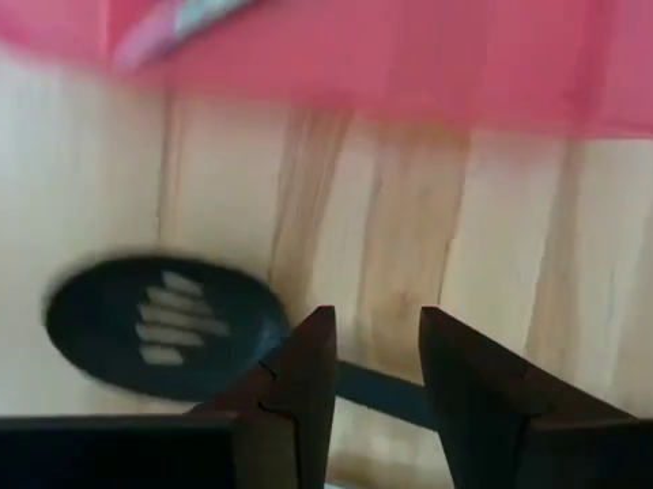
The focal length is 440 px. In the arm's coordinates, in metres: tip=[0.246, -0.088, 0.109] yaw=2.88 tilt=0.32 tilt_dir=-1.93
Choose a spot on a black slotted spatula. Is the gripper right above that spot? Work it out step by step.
Black slotted spatula: at (158, 326)
Spot straight below the gripper: (354, 281)
Offset right in the picture ~ -0.093 m
Offset up in the picture ~ -0.021 m
Picture right, in the arm's axes = (cos(yaw), sin(yaw)) = (cos(2.88), sin(2.88)) = (-0.966, 0.259)
Picture up, in the arm's axes = (-sin(yaw), cos(yaw)) = (-0.259, -0.966)
Move = offset right * picture right + offset up * picture up = -0.093 * (-0.966, 0.259) + (-0.021) * (-0.259, -0.966) = (0.095, -0.004) m
Target = tip + move = (0.246, -0.088) + (0.095, -0.004) = (0.341, -0.092) m
Length of the move = sqrt(0.095**2 + (-0.004)**2) = 0.095 m
Lined up (within 0.02 m)? 0.095 >= 0.02, so no
